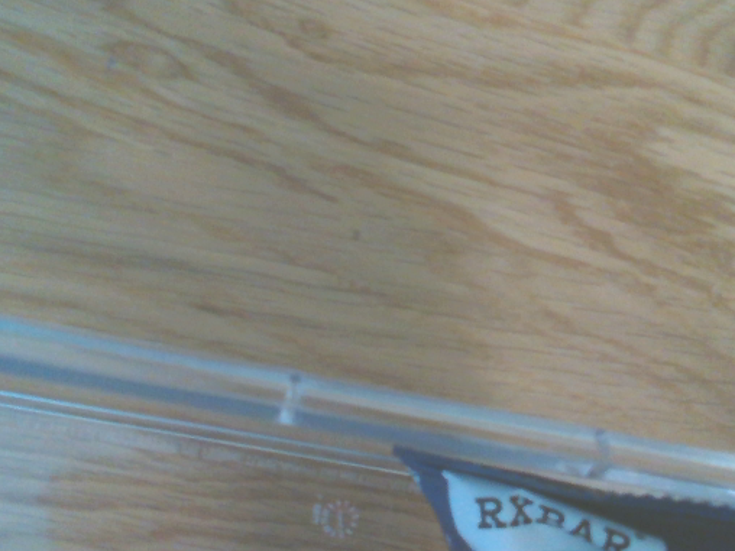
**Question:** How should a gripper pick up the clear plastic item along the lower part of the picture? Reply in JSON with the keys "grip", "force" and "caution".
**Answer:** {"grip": "pinch the raised rim", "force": "gentle", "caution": "keep it level and avoid squeezing hard, as thin plastic may crack"}

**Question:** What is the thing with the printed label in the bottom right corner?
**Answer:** An RXBAR in its wrapper

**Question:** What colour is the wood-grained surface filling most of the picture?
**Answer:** Light golden brown

**Question:** How far away does the point at (563,276) sit from the point where this was shot?
**Answer:** 19.2 cm

**Question:** Estimate the distance that separates the point at (366,386) and the protein bar at (595,550).
**Answer:** 7.4 cm

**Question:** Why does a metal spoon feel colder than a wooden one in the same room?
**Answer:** Metal conducts heat away from your hand faster than wood does.

**Question:** Has the point at (650,2) got more than 30 cm of space between it and the camera?
**Answer:** No

**Question:** Which one is farther, camera-wise: the protein bar at (595,550) or the point at (47,61)?
**Answer:** The point at (47,61)

